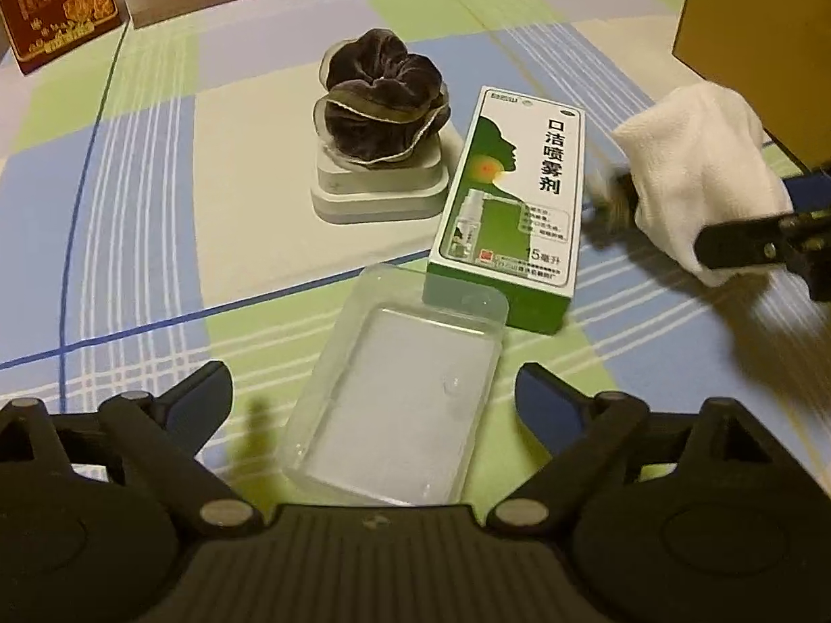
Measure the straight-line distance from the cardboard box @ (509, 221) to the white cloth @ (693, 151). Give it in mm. approximately 80 millimetres
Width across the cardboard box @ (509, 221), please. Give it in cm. approximately 5.4 centimetres
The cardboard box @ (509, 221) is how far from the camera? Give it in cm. approximately 18.9 centimetres
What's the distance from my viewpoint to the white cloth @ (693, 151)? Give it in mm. approximately 165 millimetres
